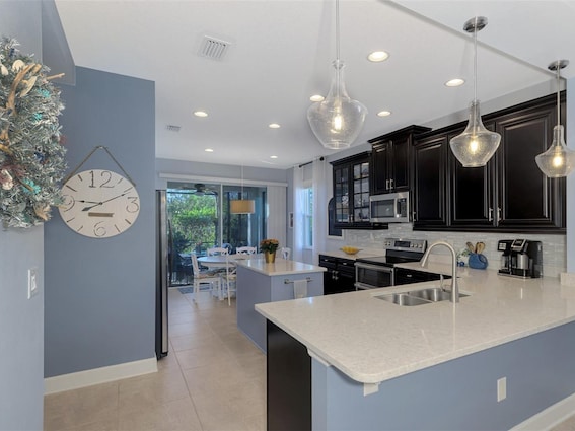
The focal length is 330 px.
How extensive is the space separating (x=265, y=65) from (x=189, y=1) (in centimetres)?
84

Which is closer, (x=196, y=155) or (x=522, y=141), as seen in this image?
(x=522, y=141)

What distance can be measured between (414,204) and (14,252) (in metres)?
3.65

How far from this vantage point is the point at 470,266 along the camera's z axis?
3.37 meters

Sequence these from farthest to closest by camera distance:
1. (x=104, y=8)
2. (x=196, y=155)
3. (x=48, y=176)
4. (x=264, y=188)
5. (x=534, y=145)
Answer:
(x=264, y=188) > (x=196, y=155) > (x=534, y=145) > (x=104, y=8) > (x=48, y=176)

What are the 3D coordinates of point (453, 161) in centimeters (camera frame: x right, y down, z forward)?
(176, -57, 335)

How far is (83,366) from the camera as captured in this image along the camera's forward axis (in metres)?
2.81

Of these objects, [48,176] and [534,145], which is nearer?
[48,176]

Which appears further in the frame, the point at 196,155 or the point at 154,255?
the point at 196,155

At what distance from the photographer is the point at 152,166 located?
3055 millimetres

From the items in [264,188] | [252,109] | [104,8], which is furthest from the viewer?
[264,188]

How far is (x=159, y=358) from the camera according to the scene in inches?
131

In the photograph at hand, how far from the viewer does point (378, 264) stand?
390cm

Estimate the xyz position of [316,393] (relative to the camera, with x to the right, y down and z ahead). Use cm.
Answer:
(13, 79, 143)

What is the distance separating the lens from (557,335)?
2.18m

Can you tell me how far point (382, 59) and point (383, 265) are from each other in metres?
2.27

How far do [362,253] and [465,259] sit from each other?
179 cm

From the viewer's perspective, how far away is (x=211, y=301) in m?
5.73

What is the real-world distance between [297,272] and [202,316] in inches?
84.6

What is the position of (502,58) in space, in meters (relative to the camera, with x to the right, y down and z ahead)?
(1.68, -1.23, 2.47)

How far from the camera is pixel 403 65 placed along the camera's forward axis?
8.51 feet

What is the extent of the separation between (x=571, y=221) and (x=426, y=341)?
1.93 m

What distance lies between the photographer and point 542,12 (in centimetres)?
165
